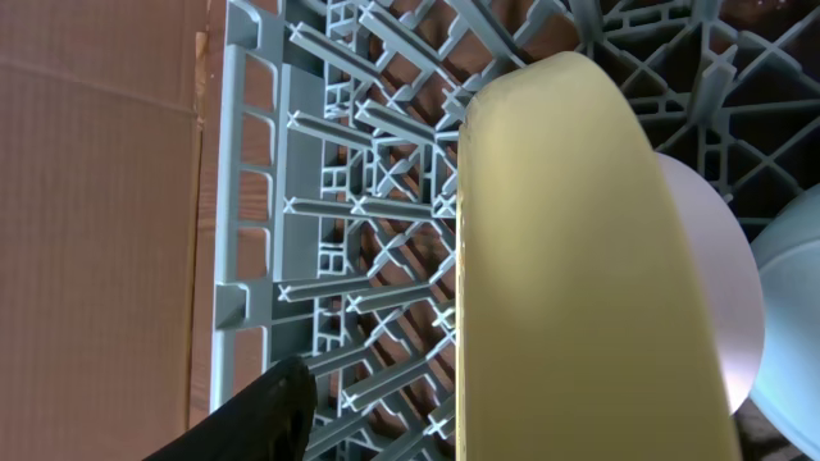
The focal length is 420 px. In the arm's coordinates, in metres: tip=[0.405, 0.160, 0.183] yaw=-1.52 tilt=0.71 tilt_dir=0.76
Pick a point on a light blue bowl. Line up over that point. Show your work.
Light blue bowl: at (787, 243)
Spot straight below the gripper: (557, 304)
Gap right in the picture ≈ 0.091 m
Gap up in the picture ≈ 0.033 m
Picture right, in the arm's axes = (cos(yaw), sin(yaw)) = (cos(-1.52), sin(-1.52)) = (0.051, -0.999)
Picture up, in the arm's axes = (-sin(yaw), cos(yaw)) = (0.999, 0.051)
Move = gap right · picture right + gap up · picture up = 0.091 · (0.051, -0.999) + 0.033 · (0.999, 0.051) = (0.038, -0.089) m
Target = tip + move = (0.405, 0.160) + (0.038, -0.089) = (0.443, 0.071) m
Distance to move = √(0.038² + (-0.089)²) = 0.097 m
Lined up to begin with (within 0.02 m)? 0.097 ≥ 0.02, so no
